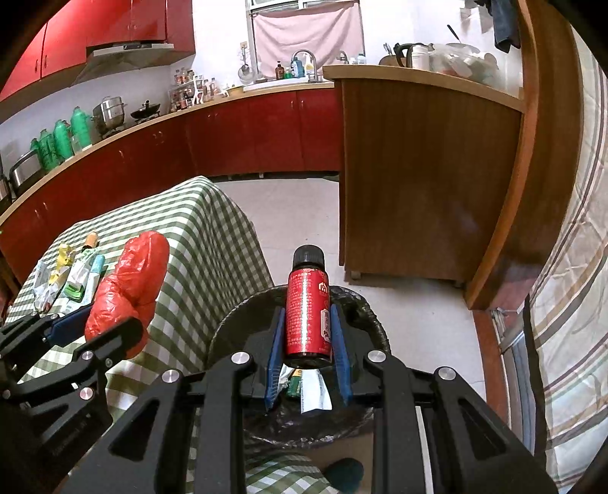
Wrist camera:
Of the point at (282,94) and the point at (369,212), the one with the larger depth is the point at (282,94).
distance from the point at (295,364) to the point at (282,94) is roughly 178 cm
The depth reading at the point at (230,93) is 173 cm.
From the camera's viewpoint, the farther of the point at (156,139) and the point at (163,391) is the point at (156,139).
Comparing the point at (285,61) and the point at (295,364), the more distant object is the point at (285,61).
